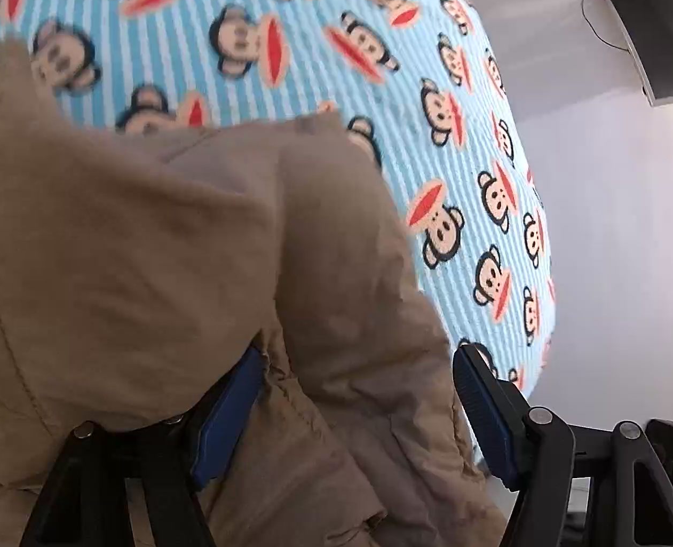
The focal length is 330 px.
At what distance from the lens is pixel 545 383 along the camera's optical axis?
1064 mm

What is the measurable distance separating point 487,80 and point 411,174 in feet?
0.872

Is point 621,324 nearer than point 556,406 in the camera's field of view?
Yes

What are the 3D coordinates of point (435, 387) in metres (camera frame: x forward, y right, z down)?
(0.114, 0.036, 0.043)

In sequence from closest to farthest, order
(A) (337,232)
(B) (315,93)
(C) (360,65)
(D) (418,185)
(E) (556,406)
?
(A) (337,232)
(B) (315,93)
(C) (360,65)
(D) (418,185)
(E) (556,406)

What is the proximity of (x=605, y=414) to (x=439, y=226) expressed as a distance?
136.7 cm

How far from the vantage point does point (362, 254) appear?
0.115 metres

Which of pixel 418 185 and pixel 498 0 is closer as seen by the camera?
pixel 418 185

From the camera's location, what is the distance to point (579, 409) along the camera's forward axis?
3.315ft

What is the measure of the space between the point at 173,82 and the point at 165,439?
187 mm

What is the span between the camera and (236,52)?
18.1 centimetres

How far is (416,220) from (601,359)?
119.4cm

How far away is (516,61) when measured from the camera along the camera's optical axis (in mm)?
814

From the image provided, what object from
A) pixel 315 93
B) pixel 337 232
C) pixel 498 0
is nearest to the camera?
pixel 337 232

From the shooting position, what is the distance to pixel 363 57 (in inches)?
10.08

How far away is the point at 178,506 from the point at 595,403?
4.960 feet

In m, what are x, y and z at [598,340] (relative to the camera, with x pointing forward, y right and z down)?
(0.924, 0.965, 0.260)

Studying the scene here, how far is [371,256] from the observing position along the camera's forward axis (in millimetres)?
116

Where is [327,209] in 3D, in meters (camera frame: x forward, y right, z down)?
(0.109, -0.003, -0.021)

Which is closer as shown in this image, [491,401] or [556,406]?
[491,401]

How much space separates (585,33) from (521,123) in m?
0.491

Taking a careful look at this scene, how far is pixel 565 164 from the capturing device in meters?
0.840

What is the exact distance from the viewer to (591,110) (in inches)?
29.50
